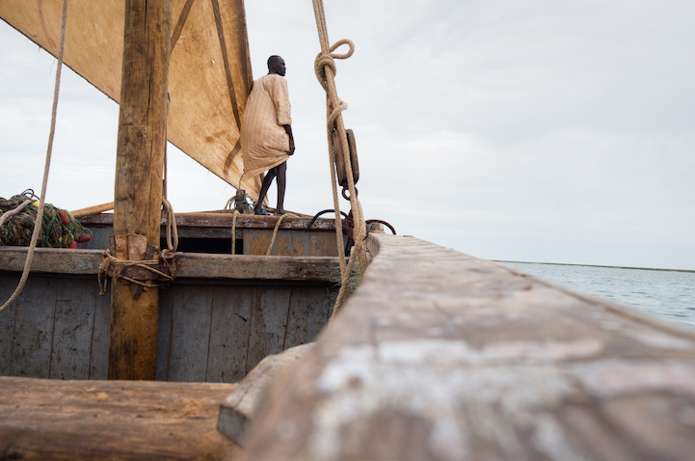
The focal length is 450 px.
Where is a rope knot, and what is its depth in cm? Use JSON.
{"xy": [331, 61], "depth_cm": 259.5}
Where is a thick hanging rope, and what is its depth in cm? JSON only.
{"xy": [275, 233], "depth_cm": 407.5}
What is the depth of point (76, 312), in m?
2.87
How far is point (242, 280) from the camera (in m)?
2.83
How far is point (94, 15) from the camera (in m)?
5.33
